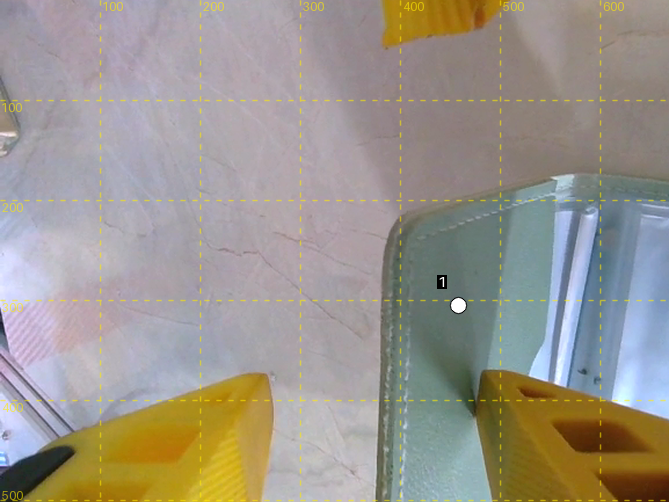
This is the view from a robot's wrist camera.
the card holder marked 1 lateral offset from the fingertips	right 1.6 cm
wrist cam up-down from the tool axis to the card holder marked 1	up 2.1 cm
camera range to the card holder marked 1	8.5 cm
